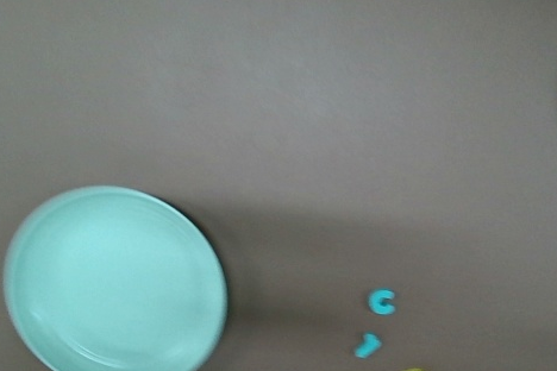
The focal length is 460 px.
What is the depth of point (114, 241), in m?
0.429
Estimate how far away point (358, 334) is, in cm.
45.9
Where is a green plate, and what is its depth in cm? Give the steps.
Pixel: (117, 288)
Endpoints: (13, 239), (217, 341)
Size in pixels = sqrt((217 - 13)^2 + (341 - 239)^2) = 228 px
Real size: about 20.2 cm
Distance from the camera = focal length * real size / size in pixels = 460 * 20.2 / 228 = 40.8 cm
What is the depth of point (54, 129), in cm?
41.0
